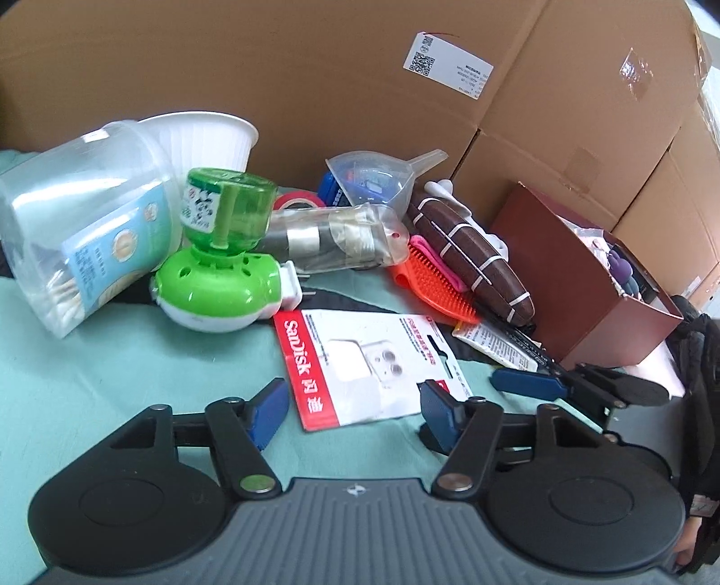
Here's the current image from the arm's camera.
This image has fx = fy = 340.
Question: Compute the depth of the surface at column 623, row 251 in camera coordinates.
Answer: 0.390 meters

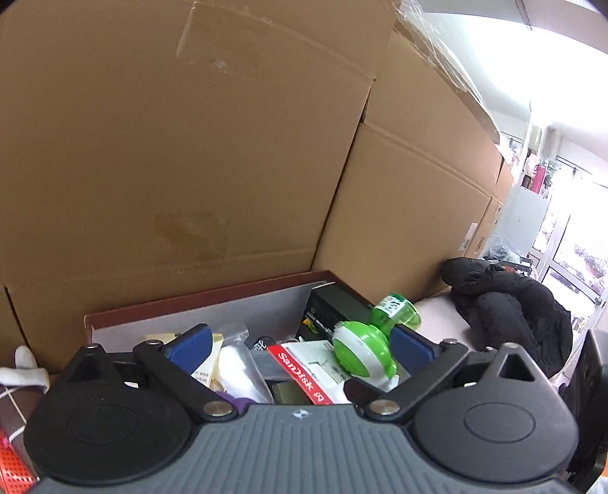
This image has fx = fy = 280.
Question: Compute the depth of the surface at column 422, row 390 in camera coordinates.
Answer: 0.066 meters

